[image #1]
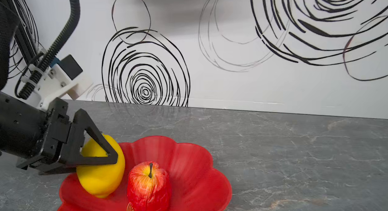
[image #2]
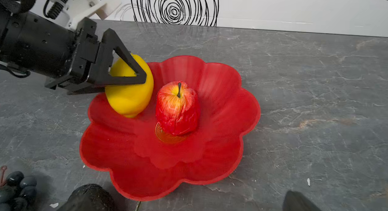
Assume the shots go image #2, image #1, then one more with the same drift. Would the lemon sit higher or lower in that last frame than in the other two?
lower
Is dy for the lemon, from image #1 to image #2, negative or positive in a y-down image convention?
negative
